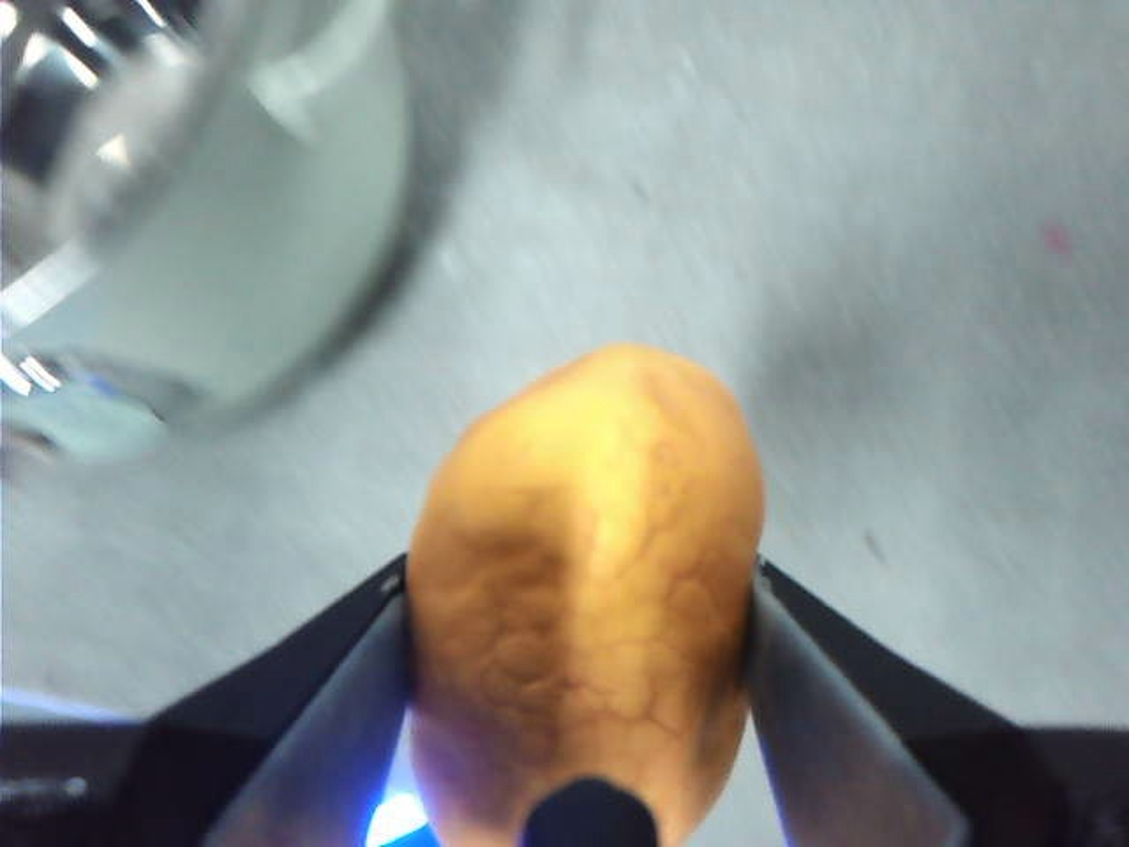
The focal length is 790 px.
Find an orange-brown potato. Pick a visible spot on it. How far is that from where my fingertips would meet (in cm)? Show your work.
Where the fingertips would meet: at (577, 574), depth ≈ 13.4 cm
Orange-brown potato: at (586, 539), depth ≈ 9.8 cm
Ahead = object depth − fingertip depth = 9.8 − 13.4 = -3.6 cm
Right of the fingertips ≈ 0.1 cm
Down from the fingertips ≈ -1.1 cm
Distance = √(ahead² + right² + down²) = √((-3.6)² + 0.1² + (-1.1)²) = 3.8 cm
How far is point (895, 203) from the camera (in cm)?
31.3
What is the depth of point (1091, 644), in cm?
27.7
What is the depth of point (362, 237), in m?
0.305
